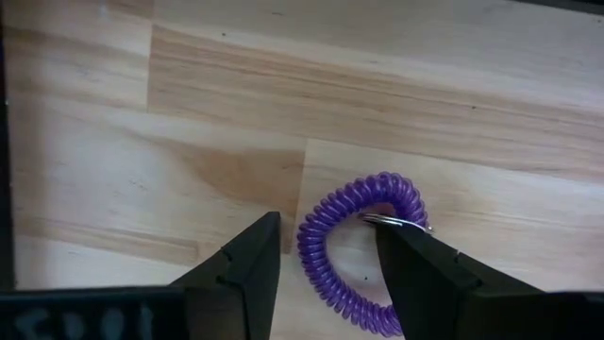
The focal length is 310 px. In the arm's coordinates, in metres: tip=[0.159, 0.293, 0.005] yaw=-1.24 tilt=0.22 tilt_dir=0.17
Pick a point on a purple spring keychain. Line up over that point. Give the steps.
Purple spring keychain: pixel (354, 247)
Spot straight below the gripper: (332, 225)
Gap right in the image ≈ 0.009 m
Gap up in the image ≈ -0.010 m
Image right, in the arm's axes = (cos(yaw), sin(yaw)) = (cos(-1.24), sin(-1.24)) = (0.325, -0.946)
Image up, in the arm's axes = (-sin(yaw), cos(yaw)) = (0.946, 0.325)
Move = gap right * image right + gap up * image up = 0.009 * (0.325, -0.946) + (-0.010) * (0.946, 0.325) = (-0.007, -0.012) m
Target = tip + move = (0.159, 0.293) + (-0.007, -0.012) = (0.152, 0.281) m
Distance to move = sqrt((-0.007)^2 + (-0.012)^2) = 0.014 m
Already lined up (within 0.02 m)? 0.014 < 0.02, so yes
